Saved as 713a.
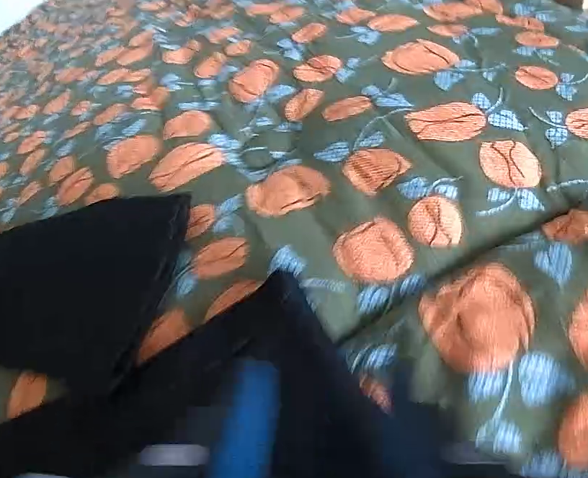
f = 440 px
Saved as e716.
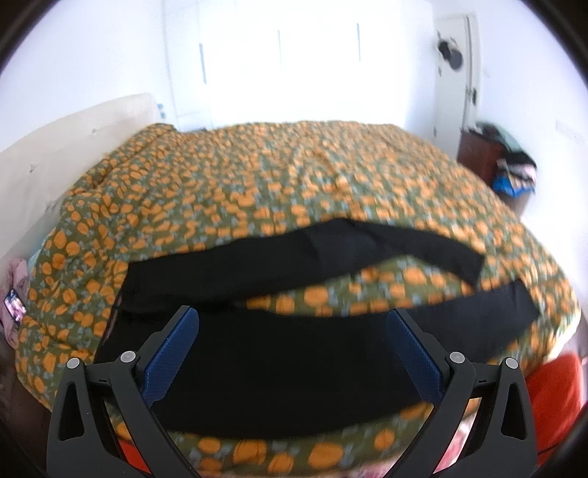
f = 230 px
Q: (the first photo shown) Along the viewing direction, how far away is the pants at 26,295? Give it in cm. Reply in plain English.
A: 30.3 cm, roughly.
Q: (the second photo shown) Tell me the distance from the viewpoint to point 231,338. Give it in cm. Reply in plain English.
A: Somewhere near 33.6 cm.
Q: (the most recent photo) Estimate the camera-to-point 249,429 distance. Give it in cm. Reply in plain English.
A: The camera is 22.8 cm from point 249,429.
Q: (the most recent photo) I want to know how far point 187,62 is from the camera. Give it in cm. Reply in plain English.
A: Its depth is about 155.3 cm.
